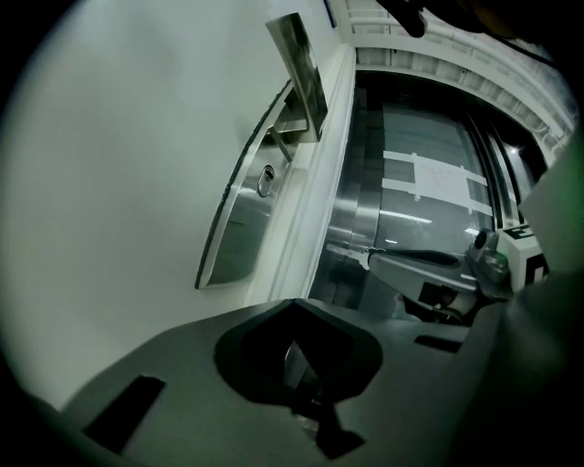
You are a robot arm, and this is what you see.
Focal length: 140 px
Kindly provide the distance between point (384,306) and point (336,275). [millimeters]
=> Roughly 243 mm in a straight line.
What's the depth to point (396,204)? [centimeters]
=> That's 51.0 cm.
